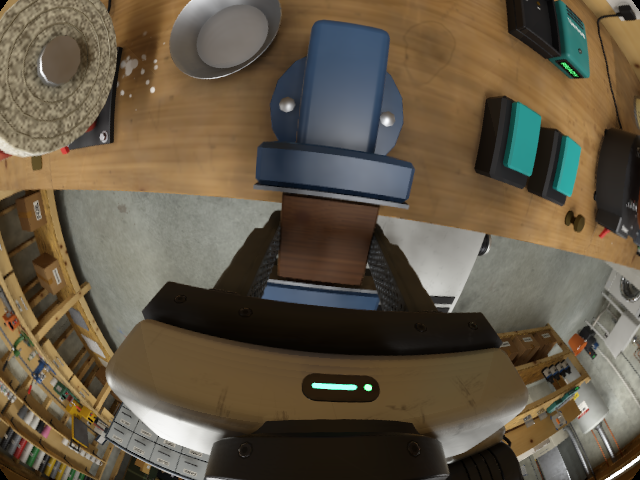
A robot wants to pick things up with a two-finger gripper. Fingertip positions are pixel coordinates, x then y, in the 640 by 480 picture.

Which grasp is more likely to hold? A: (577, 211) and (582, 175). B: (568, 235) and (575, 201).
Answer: B

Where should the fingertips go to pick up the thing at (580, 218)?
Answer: [[566, 231], [575, 206]]

